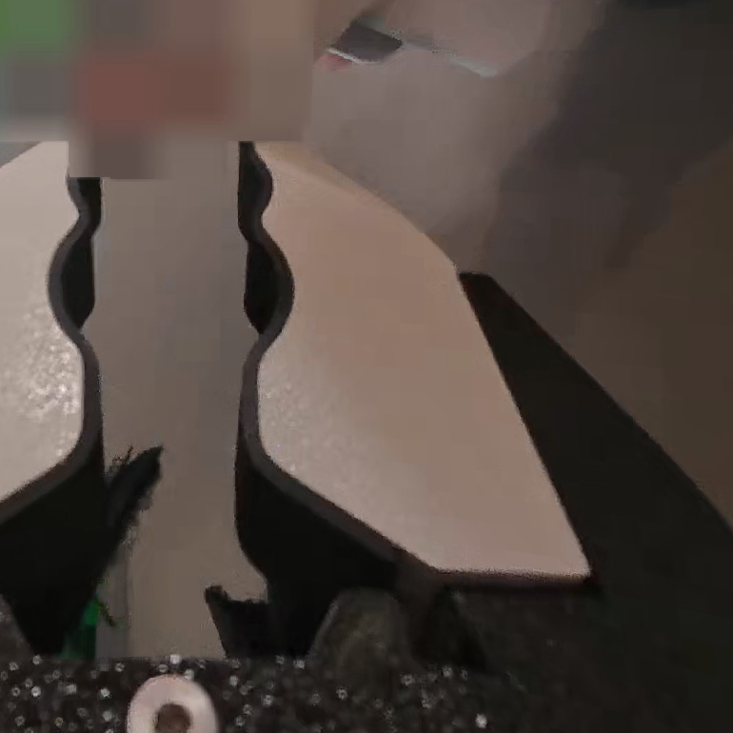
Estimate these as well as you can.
Estimate the true distance between pixel (386, 302) and pixel (178, 578).
A: 0.07 m
B: 0.04 m
C: 0.02 m
D: 0.13 m
Answer: D
Has pixel (431, 77) got more than 0.44 m of space between it and the camera?
A: Yes
B: No
Answer: B
Between pixel (386, 302) and pixel (711, 169), which is nearer the lens?
A: pixel (711, 169)
B: pixel (386, 302)
Answer: B
pixel (211, 272) further than 0.12 m from cam
A: No
B: Yes
Answer: B
Compare the depth of pixel (178, 578) and pixel (584, 713); which is closer to the camera?
A: pixel (178, 578)
B: pixel (584, 713)
Answer: B
What depth does the camera see pixel (419, 628) at?
A: 0.14 m
B: 0.07 m
Answer: B
